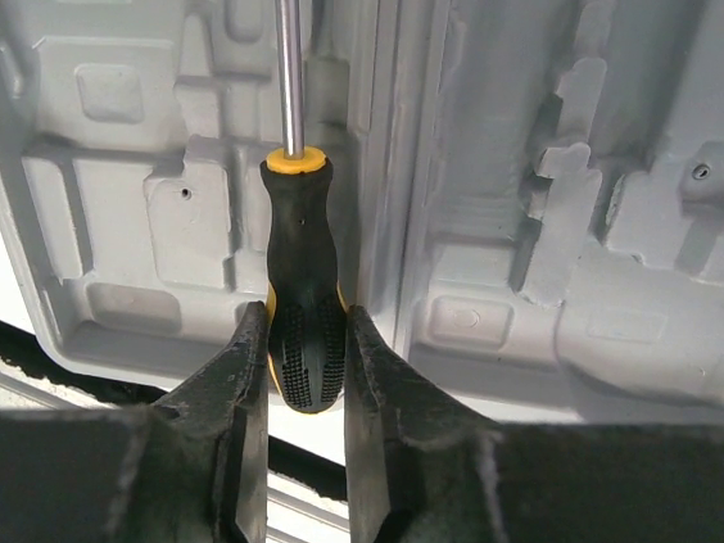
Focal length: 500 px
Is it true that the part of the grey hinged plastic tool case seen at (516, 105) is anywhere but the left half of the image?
yes
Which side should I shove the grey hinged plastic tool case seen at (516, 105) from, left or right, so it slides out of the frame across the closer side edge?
left
